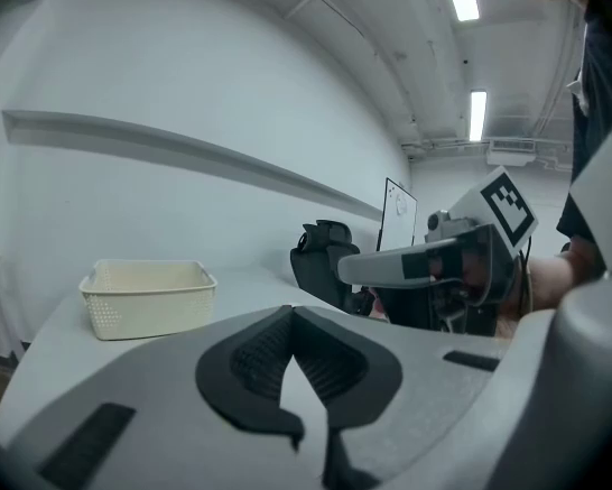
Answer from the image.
the basket @ (147, 296) depth estimate - 29.3 cm
the point at (231, 158) depth estimate - 99.5 cm
the point at (444, 292) depth estimate - 13.0 cm
the point at (316, 141) depth estimate - 134.7 cm
the point at (175, 227) depth estimate - 83.8 cm
the point at (328, 83) depth estimate - 133.1 cm
